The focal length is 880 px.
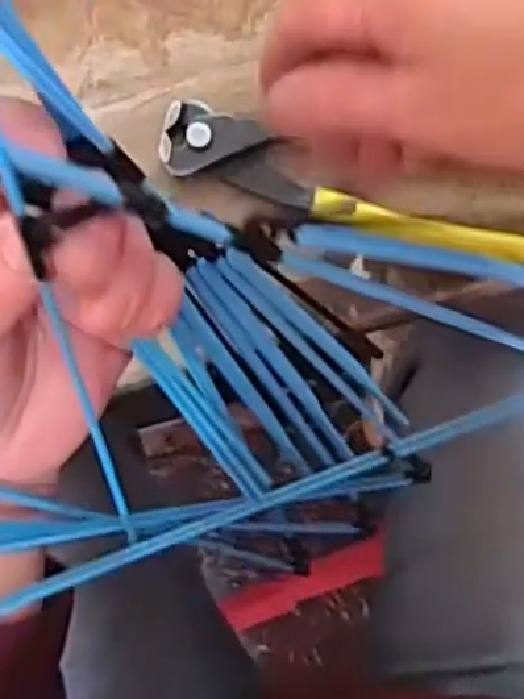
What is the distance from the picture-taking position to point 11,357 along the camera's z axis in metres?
0.24

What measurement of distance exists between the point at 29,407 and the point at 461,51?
15.5 cm

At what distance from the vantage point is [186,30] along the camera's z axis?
343 mm

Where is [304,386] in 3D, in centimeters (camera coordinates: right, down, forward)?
(1.7, 1.4, 34.0)

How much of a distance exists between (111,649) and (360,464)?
0.19m

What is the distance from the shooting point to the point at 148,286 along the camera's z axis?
226 millimetres

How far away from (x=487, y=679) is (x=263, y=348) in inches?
9.65

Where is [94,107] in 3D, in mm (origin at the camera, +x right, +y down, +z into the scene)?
(-66, -96, 341)

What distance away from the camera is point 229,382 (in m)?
0.33

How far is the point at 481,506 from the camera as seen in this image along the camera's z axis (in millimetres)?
472

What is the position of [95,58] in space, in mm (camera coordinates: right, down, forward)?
(-66, -116, 342)

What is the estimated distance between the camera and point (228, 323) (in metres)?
0.31

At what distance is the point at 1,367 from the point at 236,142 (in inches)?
5.32

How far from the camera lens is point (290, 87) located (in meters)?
0.24

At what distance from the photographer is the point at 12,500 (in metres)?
0.28

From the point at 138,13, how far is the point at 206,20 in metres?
0.03

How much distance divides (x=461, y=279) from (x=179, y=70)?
5.40 inches

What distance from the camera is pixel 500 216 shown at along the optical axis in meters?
0.34
